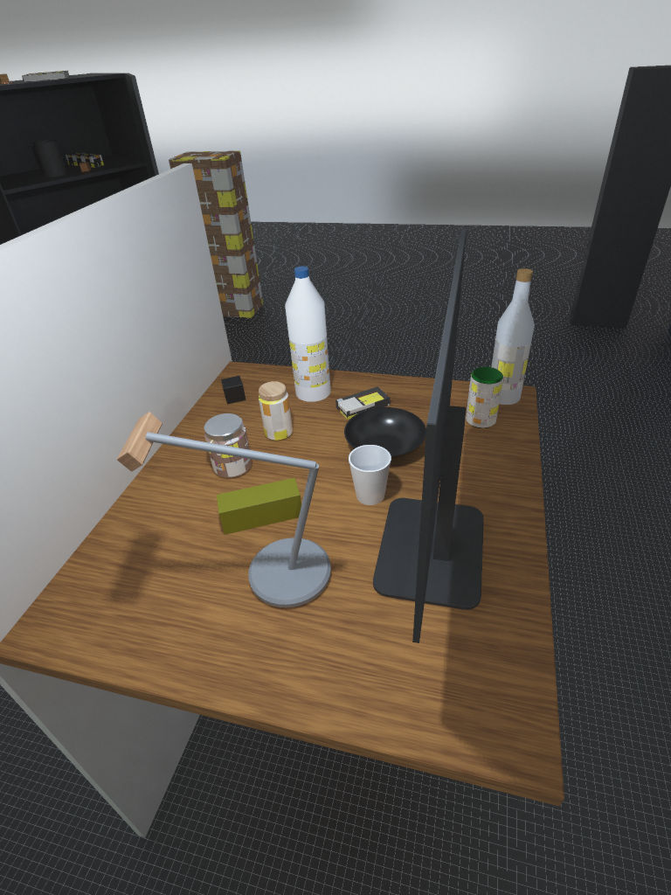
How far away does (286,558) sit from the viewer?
0.88 metres

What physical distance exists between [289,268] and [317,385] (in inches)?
136.01

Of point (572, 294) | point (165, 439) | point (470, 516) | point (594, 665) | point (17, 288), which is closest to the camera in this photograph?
point (165, 439)

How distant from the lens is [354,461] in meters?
0.98

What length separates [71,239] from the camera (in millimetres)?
848

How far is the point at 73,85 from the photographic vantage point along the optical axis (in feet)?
6.81

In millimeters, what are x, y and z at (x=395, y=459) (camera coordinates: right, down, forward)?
(120, 24, 1043)

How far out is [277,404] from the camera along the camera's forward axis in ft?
3.60

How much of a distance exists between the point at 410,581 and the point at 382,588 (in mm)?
47

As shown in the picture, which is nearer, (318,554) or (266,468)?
(318,554)

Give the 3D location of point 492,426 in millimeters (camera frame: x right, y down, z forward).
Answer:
(347, -45, 1157)

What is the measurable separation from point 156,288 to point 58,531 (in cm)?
52.3

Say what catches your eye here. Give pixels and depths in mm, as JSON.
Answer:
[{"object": "box", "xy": [362, 402], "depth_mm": 1220}, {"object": "monitor", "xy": [404, 514], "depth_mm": 951}]

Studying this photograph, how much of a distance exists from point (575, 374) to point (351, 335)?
53.45 inches

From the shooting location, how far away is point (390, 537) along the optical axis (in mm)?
910

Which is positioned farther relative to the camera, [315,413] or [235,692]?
[315,413]

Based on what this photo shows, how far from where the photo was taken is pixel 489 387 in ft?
3.56

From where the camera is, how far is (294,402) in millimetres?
1278
